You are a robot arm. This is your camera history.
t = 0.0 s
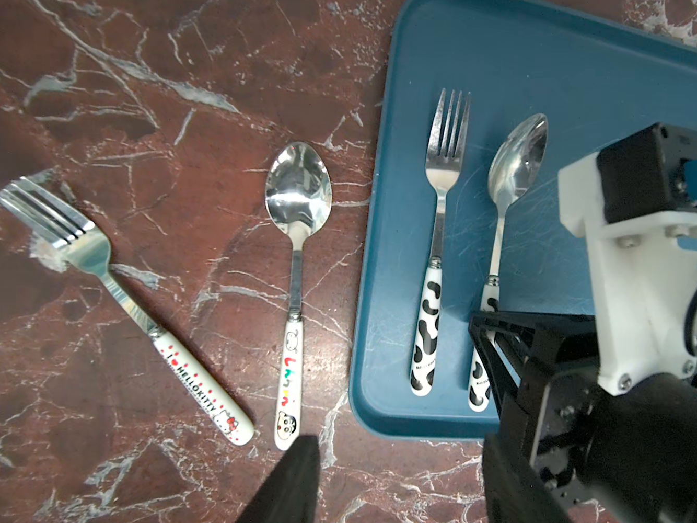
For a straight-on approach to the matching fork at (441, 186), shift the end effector 1.0 inches right and 0.8 inches up.
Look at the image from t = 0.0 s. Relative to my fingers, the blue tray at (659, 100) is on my right.
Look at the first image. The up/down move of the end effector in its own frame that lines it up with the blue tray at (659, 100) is 2.5 inches up.
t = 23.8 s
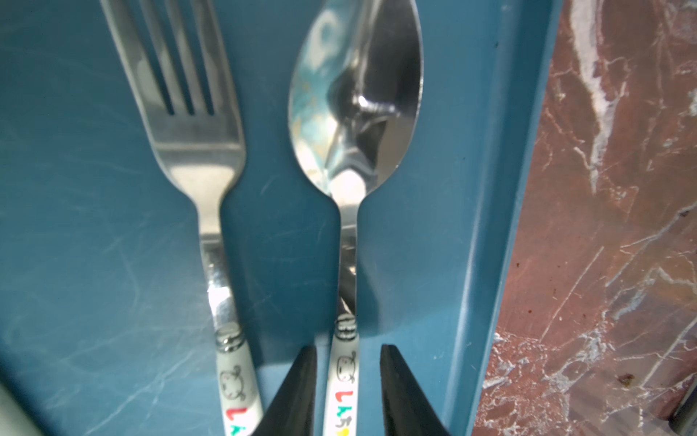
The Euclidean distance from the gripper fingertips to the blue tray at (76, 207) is 3.8 inches.
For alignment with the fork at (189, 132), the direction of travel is left.
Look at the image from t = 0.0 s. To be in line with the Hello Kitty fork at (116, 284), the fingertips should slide 6.2 inches left.
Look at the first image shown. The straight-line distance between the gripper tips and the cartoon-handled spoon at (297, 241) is 5.7 inches.
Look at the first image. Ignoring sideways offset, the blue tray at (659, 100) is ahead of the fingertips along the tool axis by 7.8 inches.
